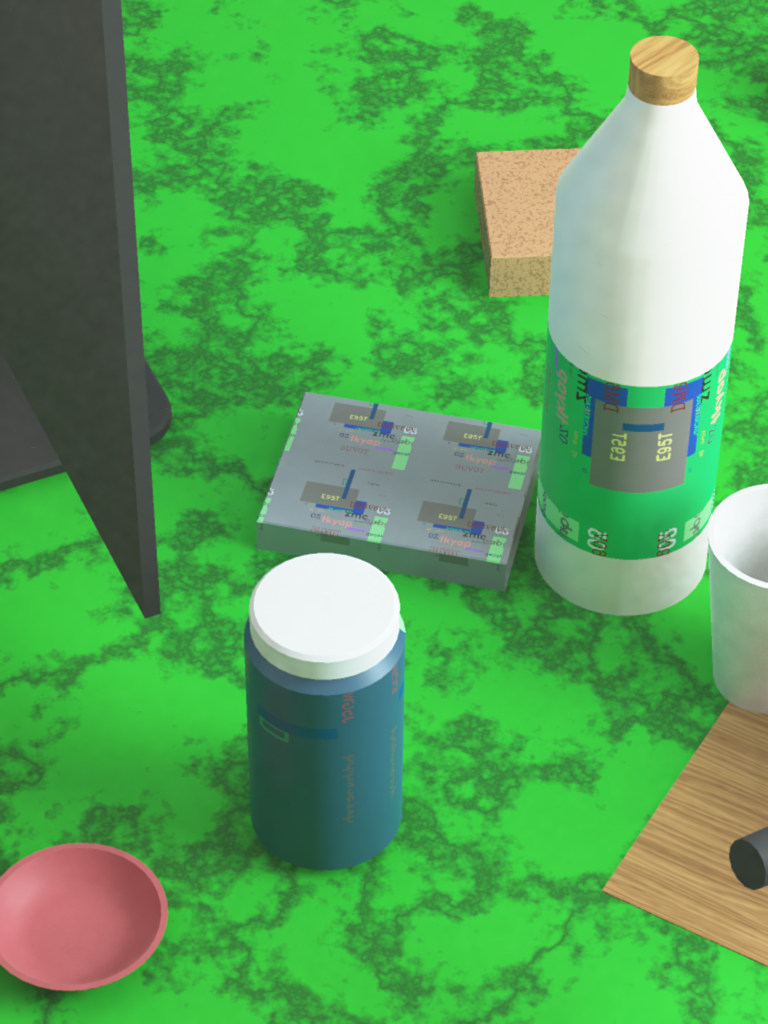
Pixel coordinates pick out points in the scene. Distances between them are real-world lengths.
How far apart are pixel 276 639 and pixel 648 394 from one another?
229 mm

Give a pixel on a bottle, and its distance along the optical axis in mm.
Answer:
(638, 345), 1387 mm

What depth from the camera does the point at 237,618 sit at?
1.510m

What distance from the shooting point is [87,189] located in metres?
1.270

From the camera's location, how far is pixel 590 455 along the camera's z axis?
4.740 feet

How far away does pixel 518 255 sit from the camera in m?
1.666

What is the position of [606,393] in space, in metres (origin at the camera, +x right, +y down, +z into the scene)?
(0.104, -0.055, 1.413)

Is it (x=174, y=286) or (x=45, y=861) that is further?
(x=174, y=286)

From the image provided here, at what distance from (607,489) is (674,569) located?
70 mm

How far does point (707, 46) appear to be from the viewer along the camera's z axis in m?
1.855

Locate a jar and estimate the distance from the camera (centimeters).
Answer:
(325, 711), 131.3 centimeters

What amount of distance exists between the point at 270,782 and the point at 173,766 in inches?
3.71

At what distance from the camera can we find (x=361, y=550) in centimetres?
152.7

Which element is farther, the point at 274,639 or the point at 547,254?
the point at 547,254

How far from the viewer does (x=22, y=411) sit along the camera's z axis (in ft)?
5.258

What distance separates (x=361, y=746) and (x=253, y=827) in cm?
9.8

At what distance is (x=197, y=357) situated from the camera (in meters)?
1.649

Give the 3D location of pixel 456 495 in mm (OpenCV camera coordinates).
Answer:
(37, -8, 1544)
